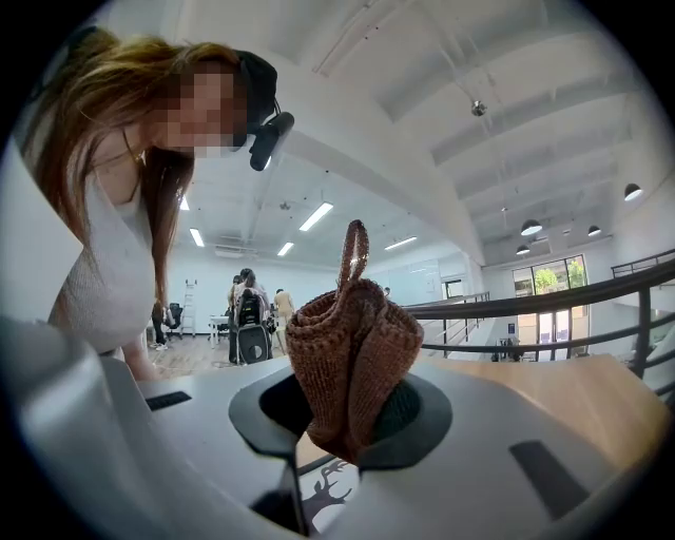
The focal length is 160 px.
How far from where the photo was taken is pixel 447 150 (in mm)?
2272

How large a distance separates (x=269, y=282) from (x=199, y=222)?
10.750ft

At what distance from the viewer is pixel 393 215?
467.8cm

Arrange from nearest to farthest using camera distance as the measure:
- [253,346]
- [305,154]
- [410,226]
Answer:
1. [305,154]
2. [253,346]
3. [410,226]

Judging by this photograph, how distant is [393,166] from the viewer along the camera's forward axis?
1.506 m

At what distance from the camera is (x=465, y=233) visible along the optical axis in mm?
3353

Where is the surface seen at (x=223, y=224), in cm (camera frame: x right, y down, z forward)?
(-363.7, -151.2, 415.2)

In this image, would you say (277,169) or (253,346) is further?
(277,169)

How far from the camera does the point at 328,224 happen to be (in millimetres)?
4991

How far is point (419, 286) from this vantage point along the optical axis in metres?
5.638

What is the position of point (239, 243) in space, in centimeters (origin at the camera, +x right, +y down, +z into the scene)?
(-374.5, -111.4, 528.3)

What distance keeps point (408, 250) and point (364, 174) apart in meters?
5.379

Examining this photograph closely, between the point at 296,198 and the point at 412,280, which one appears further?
the point at 412,280

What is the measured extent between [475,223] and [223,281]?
29.621ft

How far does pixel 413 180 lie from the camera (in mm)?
1774

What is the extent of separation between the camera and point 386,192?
1.539 meters

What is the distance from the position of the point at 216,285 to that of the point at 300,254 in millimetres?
3443
